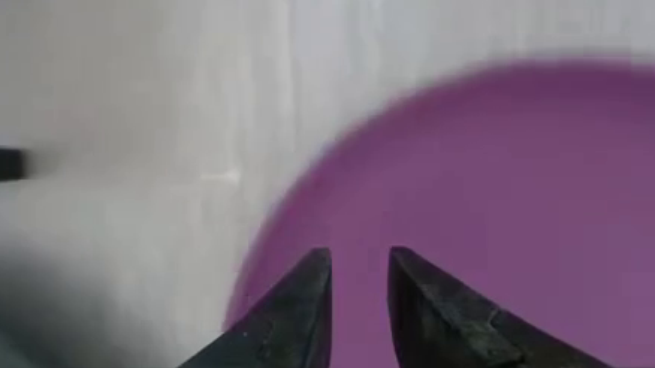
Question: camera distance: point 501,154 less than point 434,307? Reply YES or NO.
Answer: NO

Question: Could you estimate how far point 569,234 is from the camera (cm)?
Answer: 16.5cm from the camera.

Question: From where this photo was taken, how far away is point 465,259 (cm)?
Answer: Point 465,259 sits about 16.9cm away.

